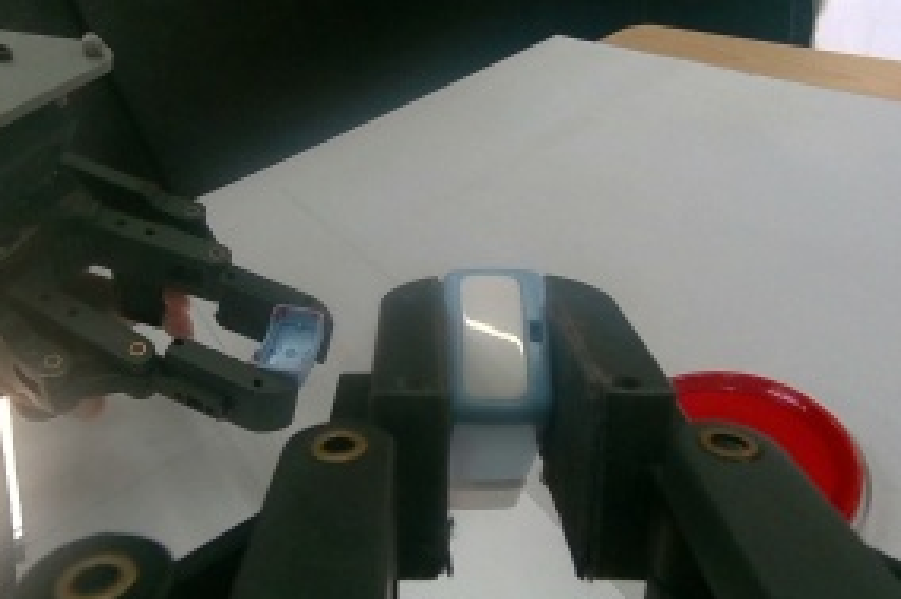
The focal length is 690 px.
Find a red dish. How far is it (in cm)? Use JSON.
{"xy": [731, 397], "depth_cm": 23.9}
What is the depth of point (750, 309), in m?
0.290
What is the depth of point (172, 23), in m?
1.103
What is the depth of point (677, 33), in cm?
60.6
